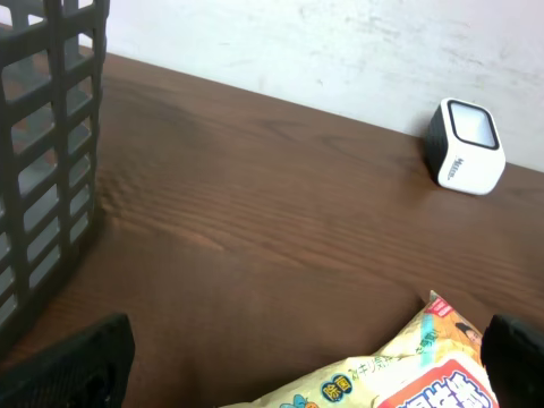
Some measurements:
### Robot self-check: advance 20 centimeters in gripper direction; still short of the snack bag at (424, 373)?
No.

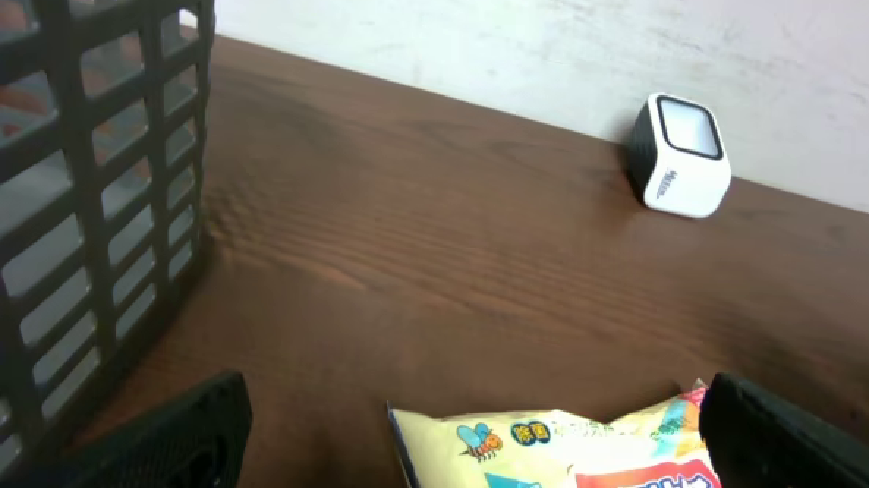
### Robot self-check: advance 10 centimeters in gripper direction; still short of the basket at (103, 59)?
No.

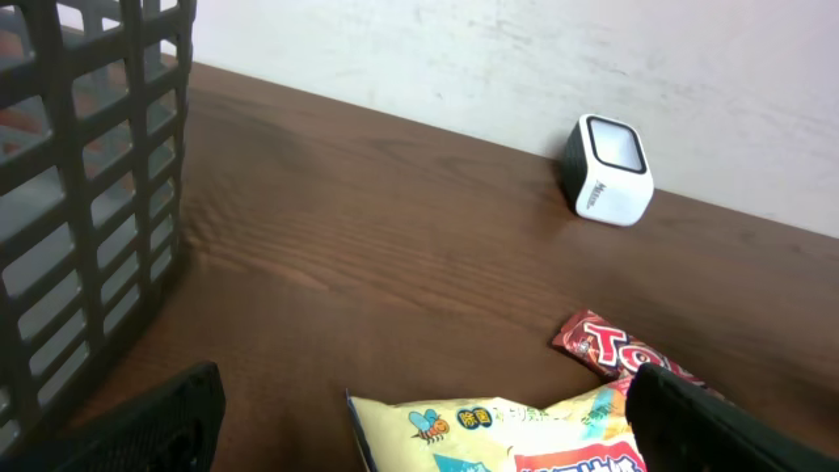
### Robot self-check: advance 9 centimeters in gripper direction; still short of the basket at (95, 53)?
No.

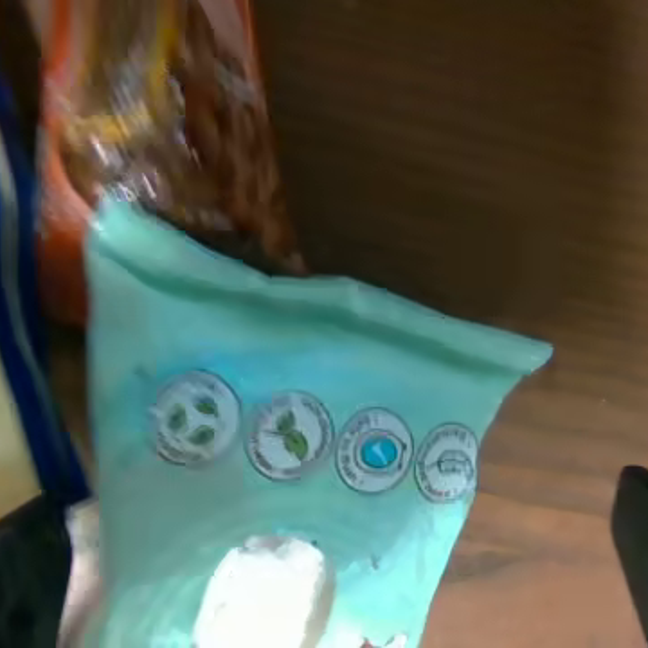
### Robot self-check: advance 3 centimeters in gripper direction; still short of the teal pack at (299, 395)?
No.

